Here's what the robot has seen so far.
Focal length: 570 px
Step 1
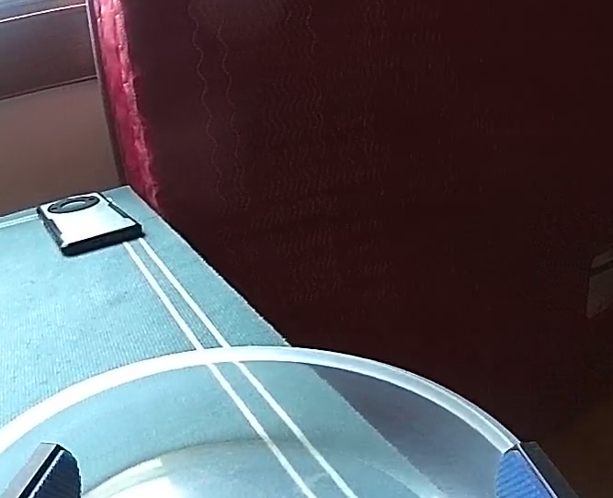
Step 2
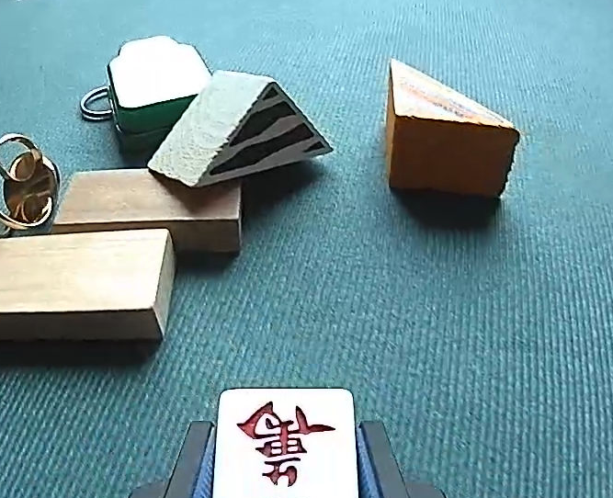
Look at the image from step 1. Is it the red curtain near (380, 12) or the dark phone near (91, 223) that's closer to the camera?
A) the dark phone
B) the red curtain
A
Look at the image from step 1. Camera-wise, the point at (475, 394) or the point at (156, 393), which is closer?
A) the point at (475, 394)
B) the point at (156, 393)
B
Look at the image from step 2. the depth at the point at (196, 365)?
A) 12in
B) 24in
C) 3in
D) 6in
D
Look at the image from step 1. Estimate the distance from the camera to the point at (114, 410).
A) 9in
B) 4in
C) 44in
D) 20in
A
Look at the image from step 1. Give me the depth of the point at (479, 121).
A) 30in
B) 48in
A
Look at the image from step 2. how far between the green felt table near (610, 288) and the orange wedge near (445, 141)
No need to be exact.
3in
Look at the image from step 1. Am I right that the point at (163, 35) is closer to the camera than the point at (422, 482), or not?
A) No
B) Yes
A
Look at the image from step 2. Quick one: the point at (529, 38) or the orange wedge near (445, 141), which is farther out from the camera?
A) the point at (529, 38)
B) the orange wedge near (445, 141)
A
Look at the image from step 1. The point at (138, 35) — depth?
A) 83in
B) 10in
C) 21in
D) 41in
C
